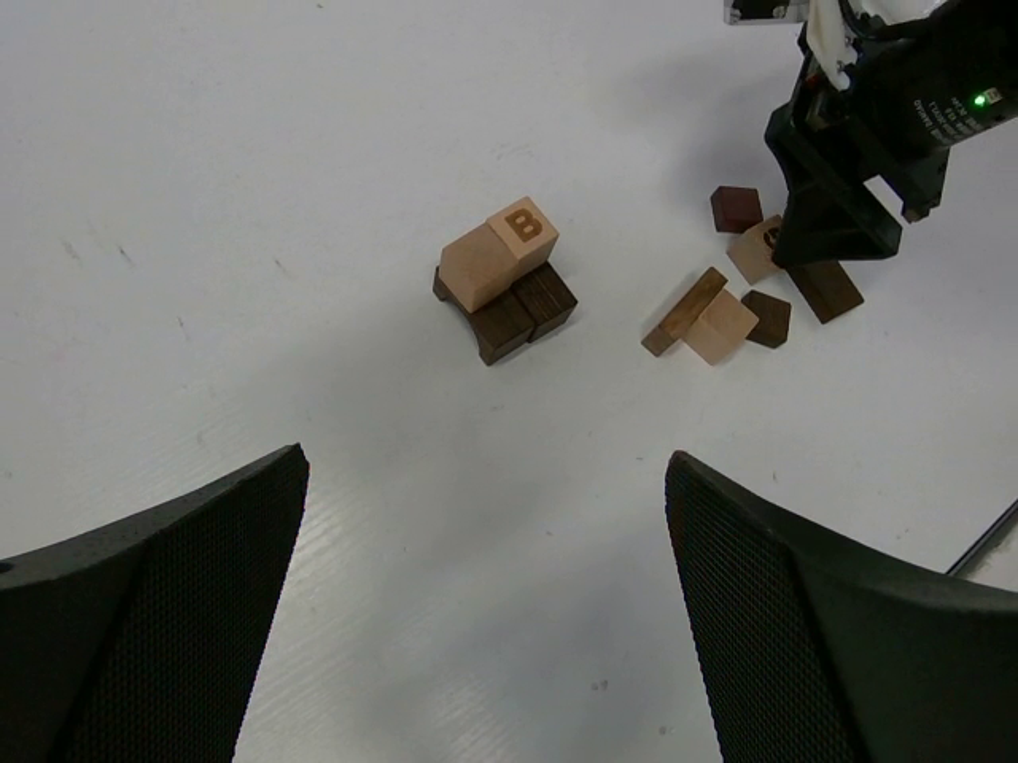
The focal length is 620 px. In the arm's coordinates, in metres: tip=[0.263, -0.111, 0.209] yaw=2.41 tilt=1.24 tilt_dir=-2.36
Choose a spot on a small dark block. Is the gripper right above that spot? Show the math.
Small dark block: pixel (769, 309)
Spot straight below the gripper: (437, 544)
Error right in the picture ~ 0.209 m
Error up in the picture ~ 0.154 m
Picture right, in the arm's axes = (cos(yaw), sin(yaw)) = (cos(2.41), sin(2.41)) = (-0.744, 0.668)
Picture up, in the arm's axes = (-sin(yaw), cos(yaw)) = (-0.668, -0.744)
Move = error right * picture right + error up * picture up = 0.209 * (-0.744, 0.668) + 0.154 * (-0.668, -0.744) = (-0.258, 0.025) m
Target = tip + move = (0.263, -0.111) + (-0.258, 0.025) = (0.005, -0.086) m
Distance to move = sqrt((-0.258)**2 + 0.025**2) = 0.259 m
Lined up (within 0.02 m)? 0.259 >= 0.02, so no
